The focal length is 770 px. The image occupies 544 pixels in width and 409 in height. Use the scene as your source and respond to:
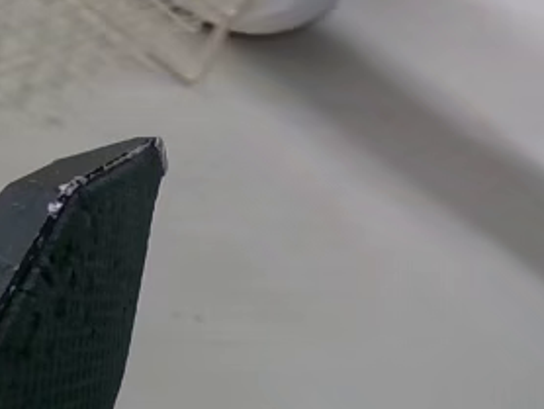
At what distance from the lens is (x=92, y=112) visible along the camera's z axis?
0.918ft

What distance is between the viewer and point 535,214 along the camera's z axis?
351 mm

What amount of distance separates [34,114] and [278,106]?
0.103 metres

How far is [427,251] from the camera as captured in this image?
0.301 m

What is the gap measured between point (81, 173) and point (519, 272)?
265mm

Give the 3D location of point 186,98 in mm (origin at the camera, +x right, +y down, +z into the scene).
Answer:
(-33, -42, 307)

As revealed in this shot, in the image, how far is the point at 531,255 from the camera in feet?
1.073

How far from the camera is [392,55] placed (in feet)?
1.305

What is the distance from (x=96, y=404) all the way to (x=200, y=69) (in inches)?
9.67

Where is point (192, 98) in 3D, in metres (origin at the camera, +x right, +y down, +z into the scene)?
(-0.031, -0.042, 0.308)

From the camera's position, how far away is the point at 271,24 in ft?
1.082

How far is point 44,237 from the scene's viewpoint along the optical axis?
7.2cm

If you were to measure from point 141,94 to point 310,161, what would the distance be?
0.071 meters

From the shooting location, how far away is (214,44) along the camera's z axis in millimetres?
294

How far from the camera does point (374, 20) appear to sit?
41.3 centimetres

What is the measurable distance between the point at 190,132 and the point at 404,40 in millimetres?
170

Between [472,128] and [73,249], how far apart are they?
33.2cm

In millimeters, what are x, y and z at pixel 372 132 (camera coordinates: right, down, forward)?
(45, -32, 344)
